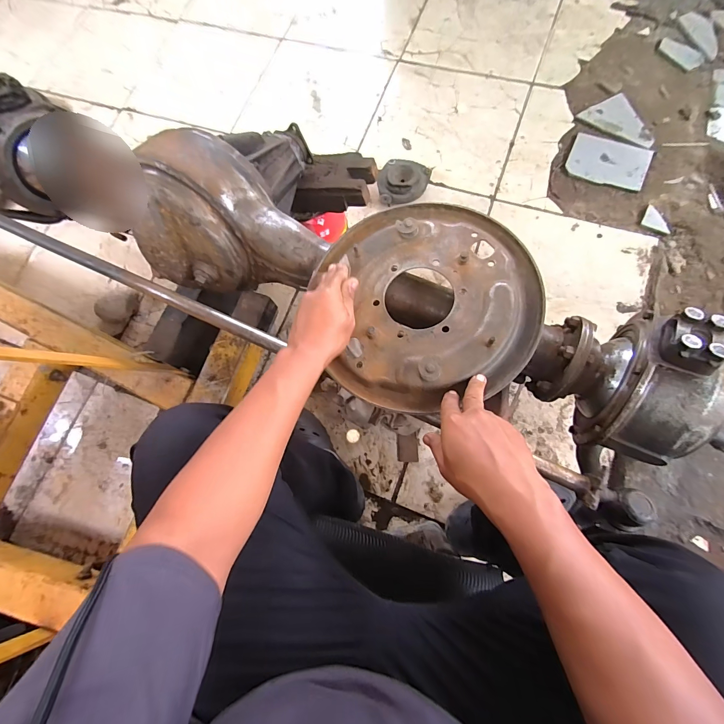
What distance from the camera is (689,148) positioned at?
832 millimetres

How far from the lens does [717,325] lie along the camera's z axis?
0.361 meters

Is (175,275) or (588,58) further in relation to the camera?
(588,58)

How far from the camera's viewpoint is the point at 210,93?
1.055 m

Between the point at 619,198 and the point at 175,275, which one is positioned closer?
the point at 175,275

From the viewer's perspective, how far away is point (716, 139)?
83.1 centimetres

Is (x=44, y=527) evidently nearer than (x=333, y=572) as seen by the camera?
No

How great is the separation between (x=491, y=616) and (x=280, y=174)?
0.702 m

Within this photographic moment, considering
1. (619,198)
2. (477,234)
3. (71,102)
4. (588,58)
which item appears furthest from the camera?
(71,102)

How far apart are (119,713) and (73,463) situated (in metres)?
0.836

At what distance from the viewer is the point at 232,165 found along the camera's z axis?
0.494 metres

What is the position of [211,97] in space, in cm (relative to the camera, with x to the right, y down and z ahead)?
(-47.3, -83.0, 105.6)

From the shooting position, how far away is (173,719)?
0.597ft

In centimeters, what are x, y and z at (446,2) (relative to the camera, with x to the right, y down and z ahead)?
(24.9, -105.3, 98.5)

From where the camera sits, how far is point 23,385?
0.680 meters

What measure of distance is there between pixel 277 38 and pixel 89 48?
0.602 metres

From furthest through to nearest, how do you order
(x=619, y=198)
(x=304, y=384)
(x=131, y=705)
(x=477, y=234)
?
(x=619, y=198), (x=477, y=234), (x=304, y=384), (x=131, y=705)

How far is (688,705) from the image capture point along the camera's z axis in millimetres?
207

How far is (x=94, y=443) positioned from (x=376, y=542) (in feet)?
2.399

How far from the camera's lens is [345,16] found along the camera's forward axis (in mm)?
1013

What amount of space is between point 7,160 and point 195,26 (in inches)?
35.00

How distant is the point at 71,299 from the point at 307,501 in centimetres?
88.2

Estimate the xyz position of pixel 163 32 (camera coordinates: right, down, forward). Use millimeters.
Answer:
(-624, -1036, 1058)
